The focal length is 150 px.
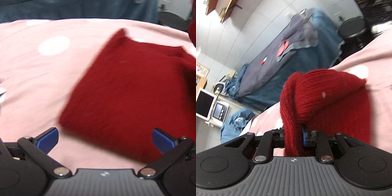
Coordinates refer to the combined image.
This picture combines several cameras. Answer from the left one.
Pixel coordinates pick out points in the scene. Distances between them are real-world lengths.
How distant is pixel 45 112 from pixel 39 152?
0.17 metres

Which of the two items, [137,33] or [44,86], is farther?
[137,33]

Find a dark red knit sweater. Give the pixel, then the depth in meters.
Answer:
(135,93), 0.216 meters

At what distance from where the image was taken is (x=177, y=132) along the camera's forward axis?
0.18 metres

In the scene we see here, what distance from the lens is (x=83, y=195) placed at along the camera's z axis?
48 millimetres

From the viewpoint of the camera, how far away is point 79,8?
2.317 ft

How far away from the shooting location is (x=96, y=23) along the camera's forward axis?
387mm

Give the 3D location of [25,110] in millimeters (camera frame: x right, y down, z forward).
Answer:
(-125, 22, 233)

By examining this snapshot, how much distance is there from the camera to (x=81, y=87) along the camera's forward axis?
0.21 metres

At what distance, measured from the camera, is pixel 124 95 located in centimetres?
21.2

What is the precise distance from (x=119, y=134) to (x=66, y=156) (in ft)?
0.27

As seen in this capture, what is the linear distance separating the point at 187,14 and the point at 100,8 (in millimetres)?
969

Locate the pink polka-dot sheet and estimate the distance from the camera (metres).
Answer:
[27, 77], 0.269 metres

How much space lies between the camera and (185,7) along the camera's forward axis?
1.00m

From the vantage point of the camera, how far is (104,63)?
0.24 m

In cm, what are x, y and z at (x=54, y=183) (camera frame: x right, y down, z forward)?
(-1.8, 3.6, 5.3)

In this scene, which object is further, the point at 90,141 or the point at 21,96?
the point at 21,96

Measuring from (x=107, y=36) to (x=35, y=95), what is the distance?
0.22 meters

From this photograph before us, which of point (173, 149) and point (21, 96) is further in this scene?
point (21, 96)
